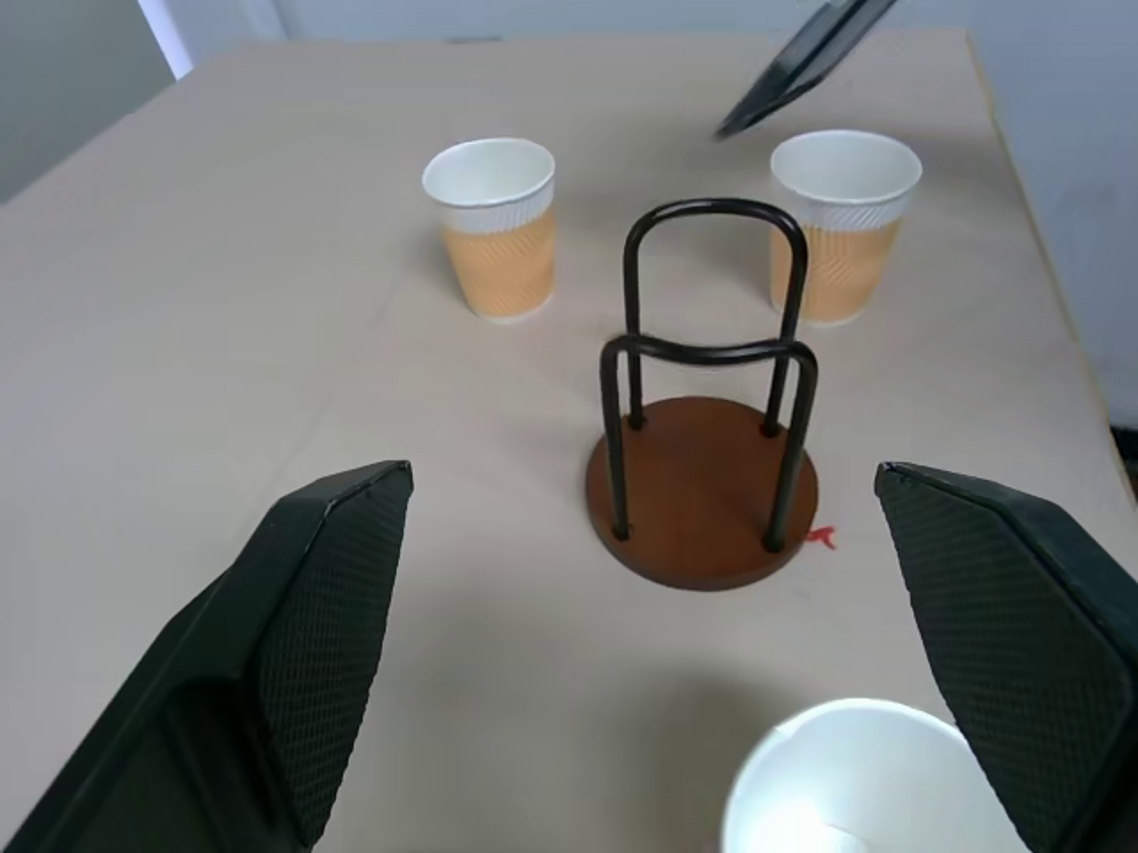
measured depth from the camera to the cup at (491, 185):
42 cm
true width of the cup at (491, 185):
6 cm
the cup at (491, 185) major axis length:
10 cm
